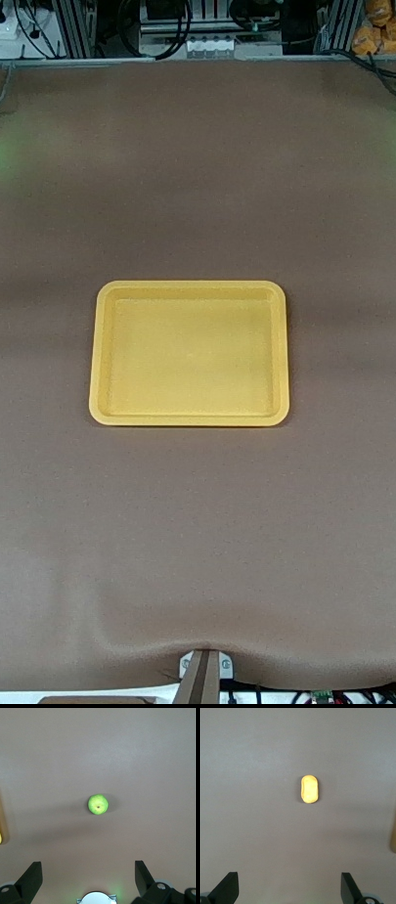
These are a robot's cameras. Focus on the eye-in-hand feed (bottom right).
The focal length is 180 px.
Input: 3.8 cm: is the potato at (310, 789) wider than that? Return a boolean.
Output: True
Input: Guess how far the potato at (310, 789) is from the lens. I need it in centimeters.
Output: 56.7
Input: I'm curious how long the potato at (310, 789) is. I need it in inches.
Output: 3.7
